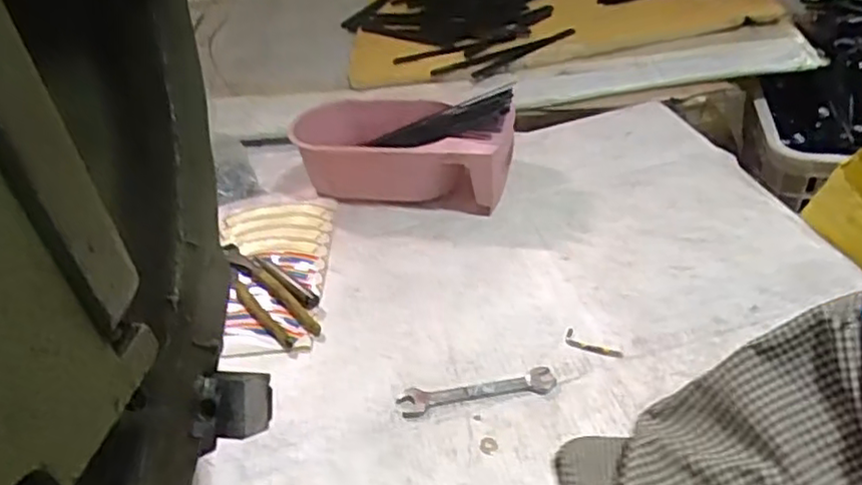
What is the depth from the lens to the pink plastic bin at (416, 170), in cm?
90.3
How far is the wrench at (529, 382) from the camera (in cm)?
65.5
